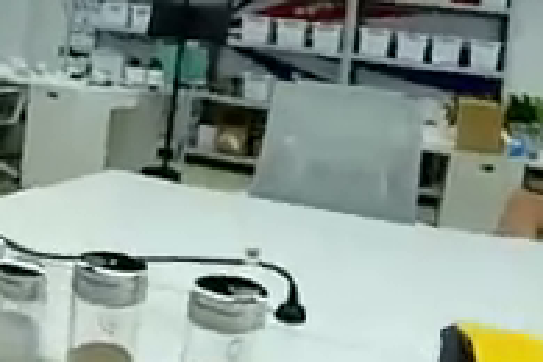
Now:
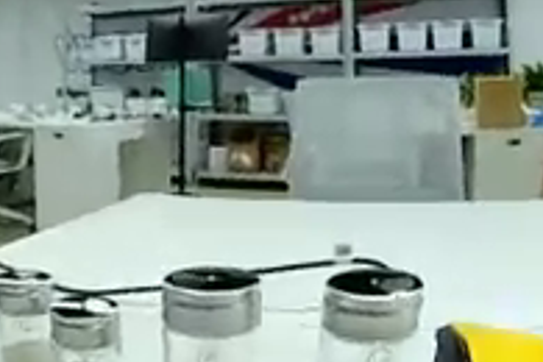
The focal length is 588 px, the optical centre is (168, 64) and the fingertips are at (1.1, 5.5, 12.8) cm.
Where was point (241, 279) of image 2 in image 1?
[135, 267]
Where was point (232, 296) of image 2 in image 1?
[124, 277]
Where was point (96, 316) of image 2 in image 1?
[31, 275]
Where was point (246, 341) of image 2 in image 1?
[135, 313]
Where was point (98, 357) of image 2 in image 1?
[28, 308]
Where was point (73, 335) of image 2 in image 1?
[10, 288]
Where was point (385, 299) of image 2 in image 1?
[235, 302]
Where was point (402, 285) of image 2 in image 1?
[251, 294]
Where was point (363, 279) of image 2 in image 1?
[224, 284]
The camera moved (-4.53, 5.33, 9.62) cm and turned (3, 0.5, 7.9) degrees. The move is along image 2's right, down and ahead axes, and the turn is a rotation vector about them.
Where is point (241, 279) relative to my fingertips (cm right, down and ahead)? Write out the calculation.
Same point in image 1: (135, 267)
Lens distortion: large, but it mostly cancels out here
With the camera's turn undone = (135, 267) rotated by (-3, -0.5, -7.9) degrees = (160, 305)
Disparity in x = 160 - 241 = -81 px
Pixels from centre = 160 - 168 = -8 px
Depth = (focal length * move right - pixels from centre * move ahead) / disparity = (588 * (-4.53) - (-8) * 9.62) / (-81) = (-2663.64 - (-76.96)) / (-81) = -2586.68 / (-81) = 31.9 cm
Right of the camera ~ 4.2 cm
Down from the camera ~ 12.3 cm
Offset = (right, down, depth) - fingertips = (4.2, 12.3, 31.9) - (1.1, 5.5, 12.8) = (3.1, 6.8, 19.1) cm
Between the fingers? no
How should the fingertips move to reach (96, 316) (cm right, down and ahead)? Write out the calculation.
Same point in image 1: (31, 275)
Lens distortion: too large to triangulate
Depth ~ 34.1 cm
Right of the camera ~ -4.5 cm
Down from the camera ~ 15.7 cm
Offset = (right, down, depth) - fingertips = (-4.5, 15.7, 34.1) - (1.1, 5.5, 12.8) = (-5.6, 10.2, 21.3) cm
Between the fingers? no
